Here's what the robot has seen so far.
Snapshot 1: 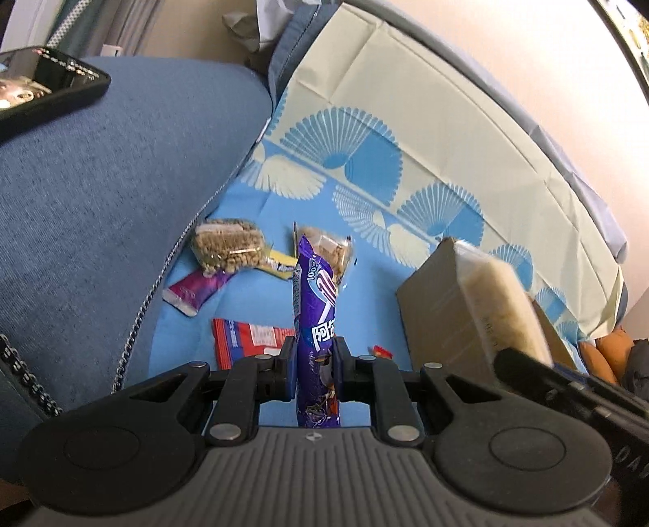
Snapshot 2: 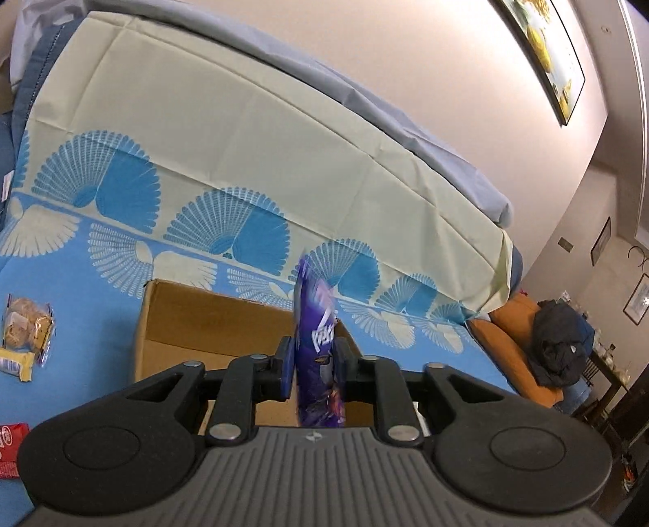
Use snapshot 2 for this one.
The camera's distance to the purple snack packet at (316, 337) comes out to 0.14 m.
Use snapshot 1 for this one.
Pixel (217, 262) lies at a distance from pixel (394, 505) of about 0.27 m.
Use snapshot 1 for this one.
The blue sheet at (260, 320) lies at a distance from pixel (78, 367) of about 0.20 m.
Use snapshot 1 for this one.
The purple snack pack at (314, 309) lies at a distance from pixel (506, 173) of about 0.75 m.
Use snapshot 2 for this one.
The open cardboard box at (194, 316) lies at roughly 0.34 m from the camera.
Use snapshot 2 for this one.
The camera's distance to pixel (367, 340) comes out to 0.69 m.
